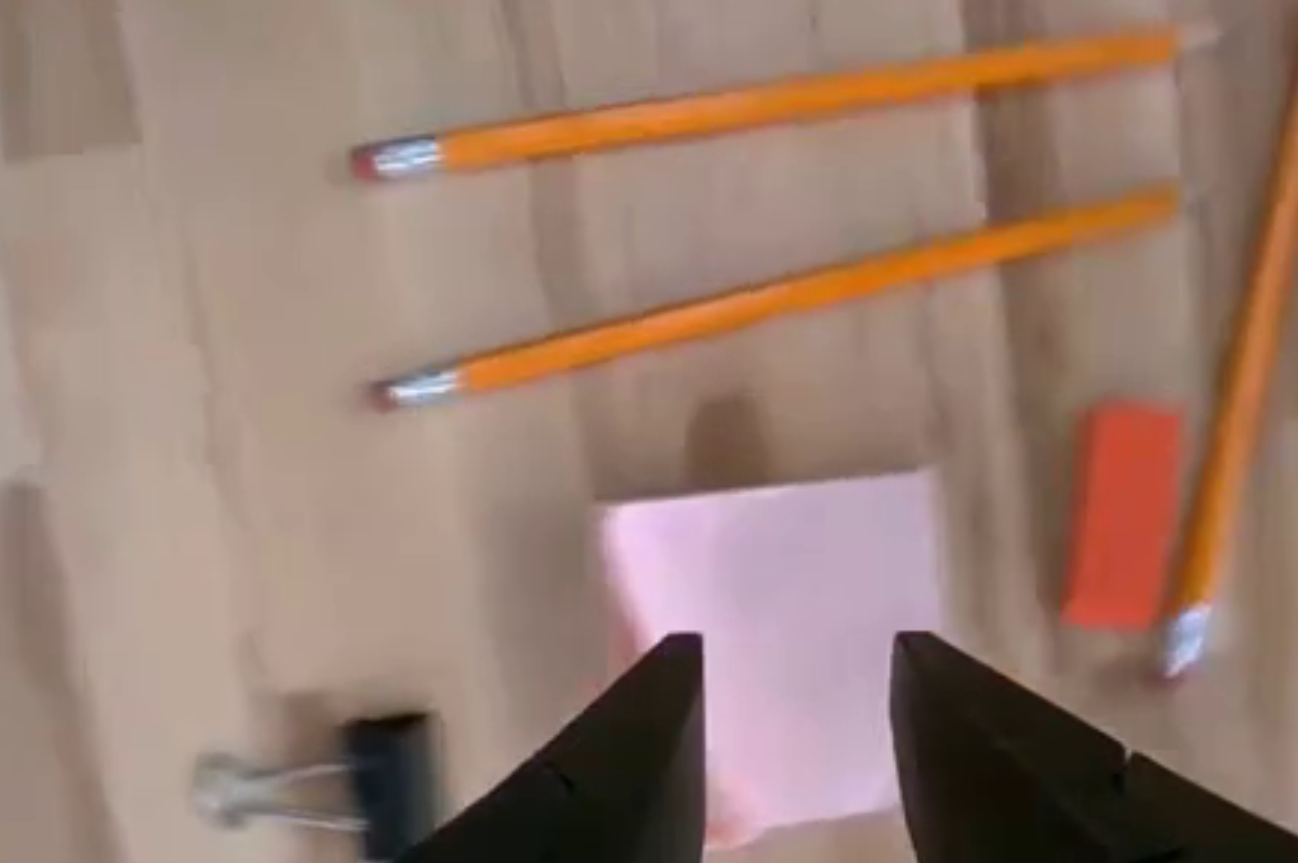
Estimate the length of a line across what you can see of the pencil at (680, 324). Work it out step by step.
Real size ≈ 18.3 cm
Opposite edges: (373, 401), (1181, 199)
Apparent size = √((1181 − 373)² + (401 − 199)²) = 833 px
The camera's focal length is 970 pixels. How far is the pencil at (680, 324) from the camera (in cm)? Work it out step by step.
Distance from the camera = focal length × real size ÷ apparent size = 970 × 18.3 ÷ 833 = 21.3 cm
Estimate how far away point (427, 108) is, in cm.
21.0
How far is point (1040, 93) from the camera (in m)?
0.209
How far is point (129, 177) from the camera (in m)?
0.212
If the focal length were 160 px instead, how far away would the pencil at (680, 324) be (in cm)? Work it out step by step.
Distance from the camera = focal length × real size ÷ apparent size = 160 × 18.3 ÷ 833 = 3.5 cm
